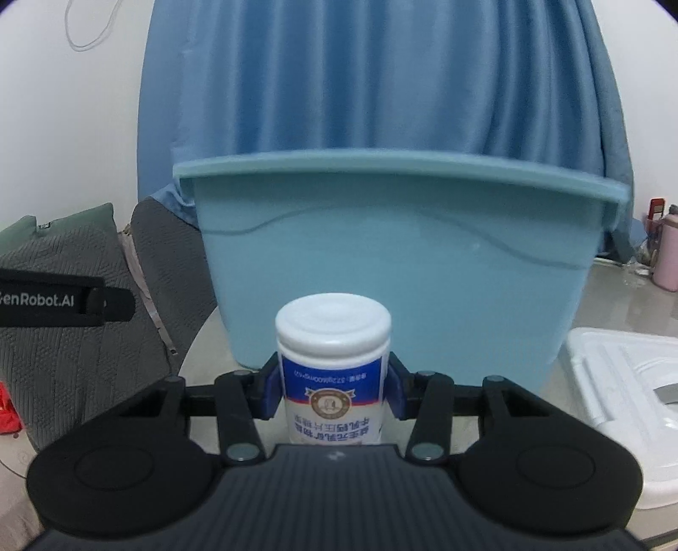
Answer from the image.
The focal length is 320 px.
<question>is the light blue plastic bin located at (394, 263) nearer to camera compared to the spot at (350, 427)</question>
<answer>No.</answer>
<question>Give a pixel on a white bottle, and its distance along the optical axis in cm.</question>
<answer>(333, 360), 9.8 cm</answer>
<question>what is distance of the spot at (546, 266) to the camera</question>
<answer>14.4 cm.</answer>
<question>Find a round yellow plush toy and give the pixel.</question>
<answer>Not found.</answer>
